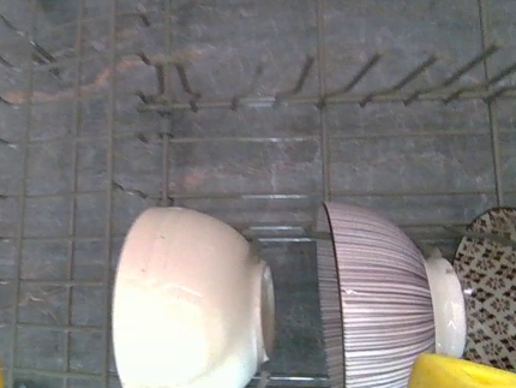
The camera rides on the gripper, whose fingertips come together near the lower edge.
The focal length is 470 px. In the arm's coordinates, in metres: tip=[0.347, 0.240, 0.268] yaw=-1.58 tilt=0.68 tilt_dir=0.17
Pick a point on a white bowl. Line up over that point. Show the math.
White bowl: at (193, 302)
Where the gripper would land: (241, 334)
Gap right in the picture ≈ -0.020 m
Gap up in the picture ≈ 0.015 m
Picture right, in the arm's axes = (cos(yaw), sin(yaw)) = (cos(-1.58), sin(-1.58)) = (-0.009, -1.000)
Picture up, in the arm's axes = (-sin(yaw), cos(yaw)) = (1.000, -0.009)
Move = gap right · picture right + gap up · picture up = -0.020 · (-0.009, -1.000) + 0.015 · (1.000, -0.009) = (0.015, 0.020) m
Target = tip + move = (0.347, 0.240) + (0.015, 0.020) = (0.362, 0.260) m
Distance to move = √(0.015² + 0.020²) = 0.025 m
Lined up before moving (within 0.02 m)? 0.025 ≥ 0.02, so no
